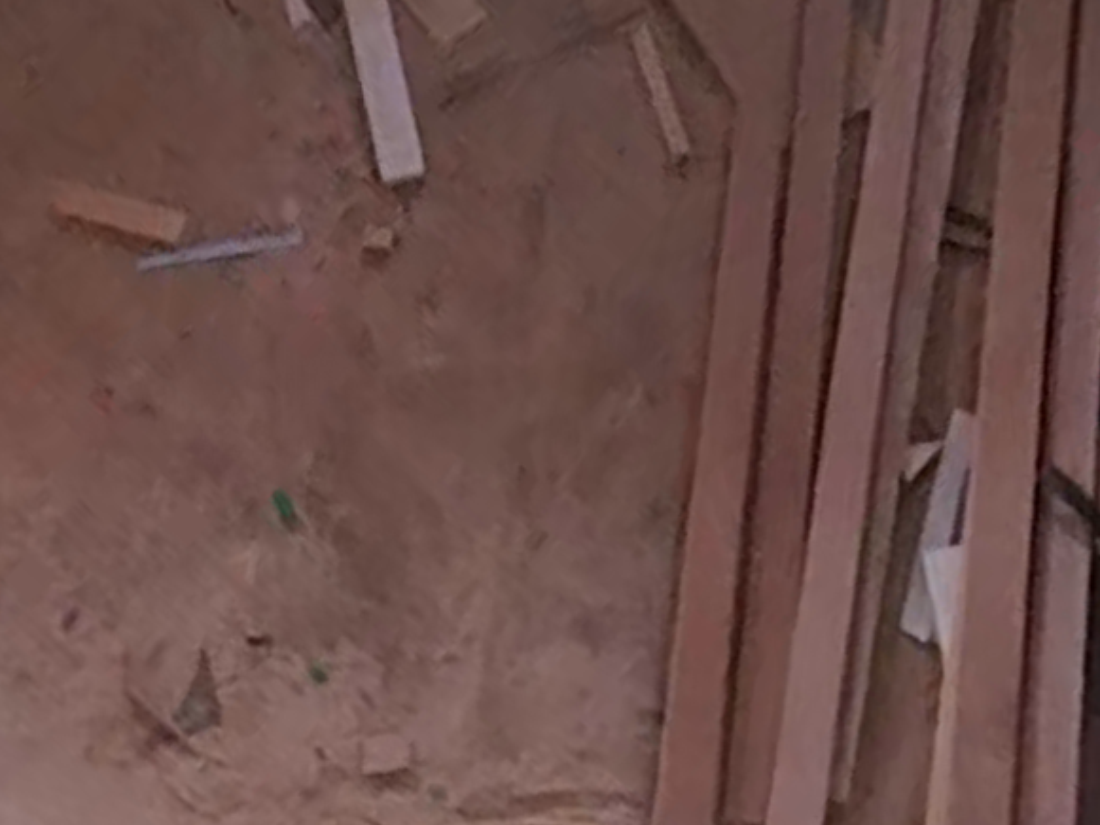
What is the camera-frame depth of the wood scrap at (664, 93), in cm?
165.0
